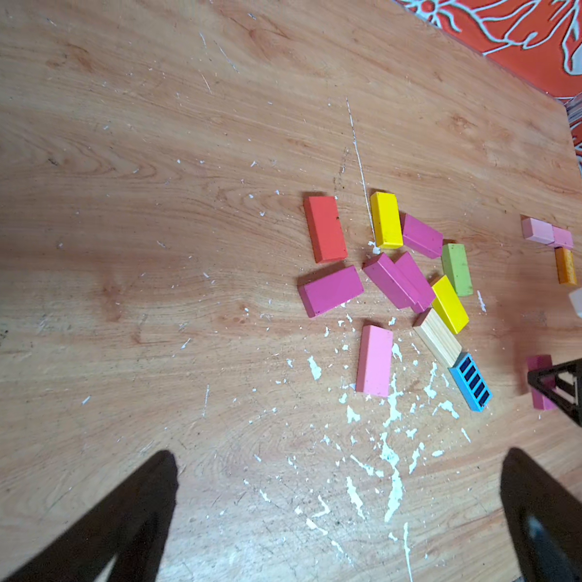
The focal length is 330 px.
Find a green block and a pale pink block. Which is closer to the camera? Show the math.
Green block: at (455, 251), depth: about 39.9 cm
Pale pink block: at (374, 374), depth: about 30.6 cm
Compare the depths: 30.6 < 39.9
Closer to the camera: pale pink block
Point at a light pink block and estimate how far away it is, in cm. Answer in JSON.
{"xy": [535, 229], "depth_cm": 50.5}
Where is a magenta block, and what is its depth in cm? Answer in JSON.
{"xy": [338, 287], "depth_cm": 30.5}
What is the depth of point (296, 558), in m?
0.252
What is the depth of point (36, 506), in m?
0.190
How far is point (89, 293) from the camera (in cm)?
22.3
